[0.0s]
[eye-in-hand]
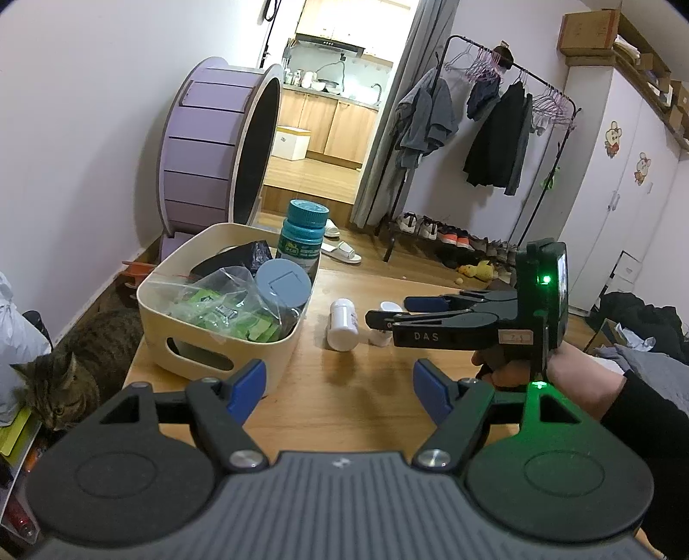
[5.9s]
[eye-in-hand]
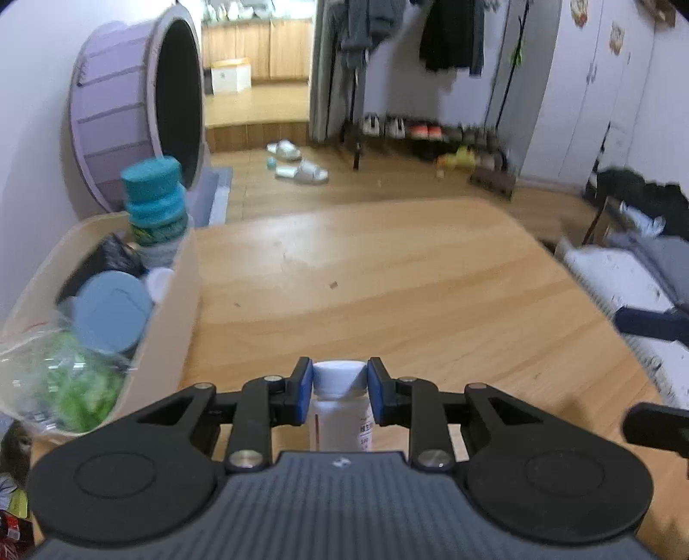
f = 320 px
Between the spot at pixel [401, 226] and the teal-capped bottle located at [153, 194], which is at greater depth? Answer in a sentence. The spot at pixel [401, 226] is more distant.
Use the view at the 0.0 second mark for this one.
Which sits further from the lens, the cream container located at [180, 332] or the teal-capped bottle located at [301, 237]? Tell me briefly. the teal-capped bottle
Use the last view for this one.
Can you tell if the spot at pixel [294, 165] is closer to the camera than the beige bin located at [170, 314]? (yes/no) no
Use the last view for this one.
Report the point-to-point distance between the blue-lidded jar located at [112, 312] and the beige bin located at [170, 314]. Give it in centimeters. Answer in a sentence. The distance is about 4.0 cm.
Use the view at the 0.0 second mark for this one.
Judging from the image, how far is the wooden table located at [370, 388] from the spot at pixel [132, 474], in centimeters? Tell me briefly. approx 26.8 cm
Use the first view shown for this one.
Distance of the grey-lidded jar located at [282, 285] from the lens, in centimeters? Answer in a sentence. It's roughly 25.8 cm from the lens.
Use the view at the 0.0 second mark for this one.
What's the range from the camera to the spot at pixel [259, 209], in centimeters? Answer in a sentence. It's roughly 164.9 cm from the lens.
